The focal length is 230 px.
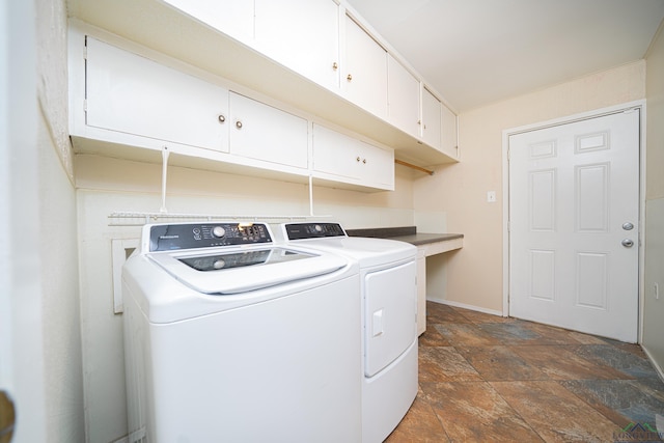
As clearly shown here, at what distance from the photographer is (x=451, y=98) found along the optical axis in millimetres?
2488

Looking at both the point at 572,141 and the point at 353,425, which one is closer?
the point at 353,425

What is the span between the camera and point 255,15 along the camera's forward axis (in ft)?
3.27

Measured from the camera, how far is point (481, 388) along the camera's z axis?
1.45m

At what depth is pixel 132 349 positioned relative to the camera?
28.6 inches

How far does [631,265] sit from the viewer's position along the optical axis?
1.95 metres

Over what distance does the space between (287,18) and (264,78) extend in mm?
293

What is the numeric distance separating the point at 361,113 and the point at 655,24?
6.81ft

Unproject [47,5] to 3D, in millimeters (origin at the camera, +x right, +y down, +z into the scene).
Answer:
(-533, -404, 432)

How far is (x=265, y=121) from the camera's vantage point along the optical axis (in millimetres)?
1279

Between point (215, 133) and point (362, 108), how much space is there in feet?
2.91

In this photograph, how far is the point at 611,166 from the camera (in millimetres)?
2012

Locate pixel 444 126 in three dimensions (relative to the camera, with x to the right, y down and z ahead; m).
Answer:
(1.23, -1.04, 2.53)

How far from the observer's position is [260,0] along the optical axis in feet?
3.34

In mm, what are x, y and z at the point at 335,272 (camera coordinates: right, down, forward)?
(13, 178, 811)

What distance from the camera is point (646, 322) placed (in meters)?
1.81

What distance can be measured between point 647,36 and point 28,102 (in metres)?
3.19

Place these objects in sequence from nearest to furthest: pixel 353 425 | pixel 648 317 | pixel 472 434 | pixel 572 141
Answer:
pixel 353 425
pixel 472 434
pixel 648 317
pixel 572 141

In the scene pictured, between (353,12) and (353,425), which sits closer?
(353,425)

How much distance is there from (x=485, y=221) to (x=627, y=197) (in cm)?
104

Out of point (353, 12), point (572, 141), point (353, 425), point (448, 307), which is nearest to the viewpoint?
point (353, 425)

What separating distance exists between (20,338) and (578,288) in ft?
10.8

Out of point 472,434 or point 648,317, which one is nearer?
point 472,434
